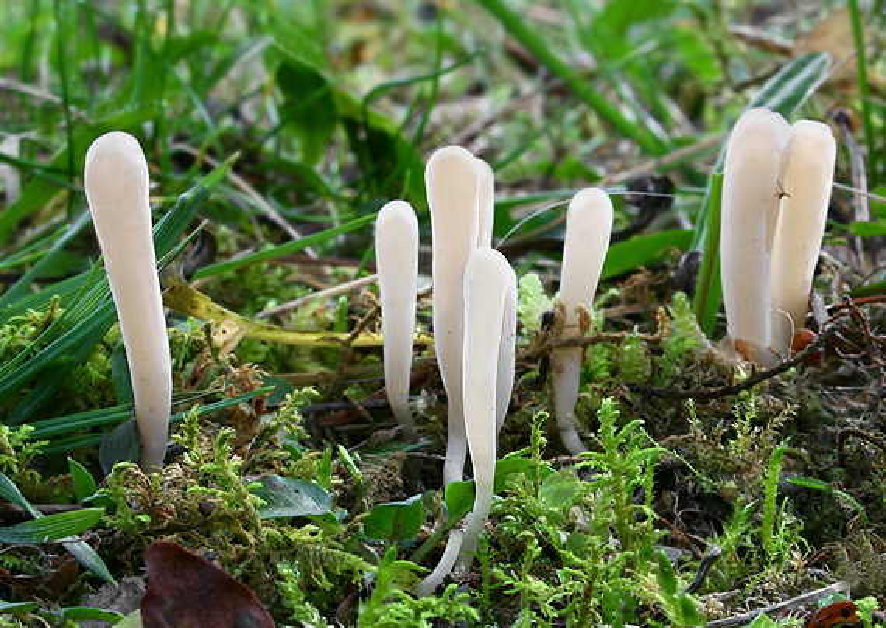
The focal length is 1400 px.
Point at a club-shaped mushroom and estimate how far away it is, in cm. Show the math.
Location: (134, 280)
Endpoints: (109, 134), (162, 464)
Size in pixels = √((162 − 109)² + (464 − 134)²) = 334 px
Actual size ≈ 4.4 cm
Distance = focal length × actual size / size in pixels = 1400 × 4.4 / 334 = 18.4 cm
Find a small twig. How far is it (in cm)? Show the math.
Location: (753, 376)
Endpoints: (631, 389), (838, 330)
Size in pixels = √((838 − 631)² + (389 − 330)²) = 215 px
Actual size ≈ 3.3 cm
Distance = focal length × actual size / size in pixels = 1400 × 3.3 / 215 = 21.5 cm
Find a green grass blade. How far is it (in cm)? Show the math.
Location: (285, 247)
Endpoints: (195, 277), (375, 216)
Size in pixels = √((375 − 195)² + (277 − 216)²) = 190 px
Actual size ≈ 3.2 cm
Distance = focal length × actual size / size in pixels = 1400 × 3.2 / 190 = 23.6 cm
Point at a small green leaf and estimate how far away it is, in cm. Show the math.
Location: (644, 251)
Endpoints: (603, 266), (690, 233)
Size in pixels = √((690 − 603)² + (266 − 233)²) = 93 px
Actual size ≈ 1.8 cm
Distance = focal length × actual size / size in pixels = 1400 × 1.8 / 93 = 27.1 cm
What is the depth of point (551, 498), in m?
0.192
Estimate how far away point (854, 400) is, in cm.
22.1
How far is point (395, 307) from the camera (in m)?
0.205
